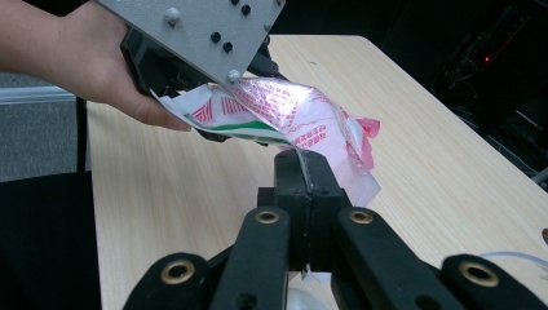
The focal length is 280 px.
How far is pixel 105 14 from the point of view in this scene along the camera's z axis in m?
0.17

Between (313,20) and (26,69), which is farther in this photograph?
(313,20)

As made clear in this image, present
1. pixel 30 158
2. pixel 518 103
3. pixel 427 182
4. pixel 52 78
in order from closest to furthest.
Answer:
1. pixel 52 78
2. pixel 427 182
3. pixel 30 158
4. pixel 518 103

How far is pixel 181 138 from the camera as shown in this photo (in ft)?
1.13

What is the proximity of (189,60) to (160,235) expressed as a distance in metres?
0.20

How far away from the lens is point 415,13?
1.47 m

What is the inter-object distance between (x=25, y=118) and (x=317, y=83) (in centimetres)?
117.1

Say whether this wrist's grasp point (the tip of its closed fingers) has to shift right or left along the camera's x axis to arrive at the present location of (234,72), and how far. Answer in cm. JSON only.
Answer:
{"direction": "left", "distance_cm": 2.8}

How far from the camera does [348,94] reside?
0.49 m

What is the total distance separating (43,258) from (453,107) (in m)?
2.08

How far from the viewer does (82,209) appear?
0.34m

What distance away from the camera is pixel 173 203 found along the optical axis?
286mm

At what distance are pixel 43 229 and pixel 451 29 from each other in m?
1.72

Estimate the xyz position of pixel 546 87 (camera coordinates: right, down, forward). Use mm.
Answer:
(1259, -312, 1292)

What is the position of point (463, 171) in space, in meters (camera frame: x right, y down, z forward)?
(0.289, 0.025, 0.424)

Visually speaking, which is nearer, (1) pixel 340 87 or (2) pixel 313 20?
(1) pixel 340 87

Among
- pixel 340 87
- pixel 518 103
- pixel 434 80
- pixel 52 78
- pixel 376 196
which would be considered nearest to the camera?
pixel 52 78

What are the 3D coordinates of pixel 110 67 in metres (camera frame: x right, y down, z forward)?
(-0.105, -0.056, 0.180)

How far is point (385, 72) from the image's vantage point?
23.14 inches

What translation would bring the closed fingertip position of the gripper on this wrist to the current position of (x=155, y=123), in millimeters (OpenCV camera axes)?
(-89, -28, 79)

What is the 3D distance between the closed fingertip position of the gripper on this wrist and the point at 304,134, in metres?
0.03

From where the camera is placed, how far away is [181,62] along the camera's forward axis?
16.5 cm

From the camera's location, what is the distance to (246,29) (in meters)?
0.13

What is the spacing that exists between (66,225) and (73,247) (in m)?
0.03

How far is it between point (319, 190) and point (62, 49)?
195 mm

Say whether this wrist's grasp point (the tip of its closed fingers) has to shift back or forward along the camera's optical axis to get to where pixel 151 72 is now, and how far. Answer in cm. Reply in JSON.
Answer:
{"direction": "forward", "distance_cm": 5.1}

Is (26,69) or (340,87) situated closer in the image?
(26,69)
